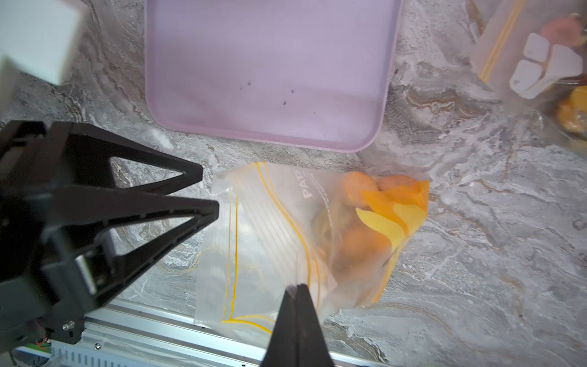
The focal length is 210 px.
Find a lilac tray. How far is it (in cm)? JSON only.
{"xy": [261, 70], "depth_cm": 23.3}
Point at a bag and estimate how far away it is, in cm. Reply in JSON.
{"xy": [529, 57], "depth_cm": 18.7}
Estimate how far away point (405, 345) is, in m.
0.274
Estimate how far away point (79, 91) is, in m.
0.260
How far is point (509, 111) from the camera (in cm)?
22.2
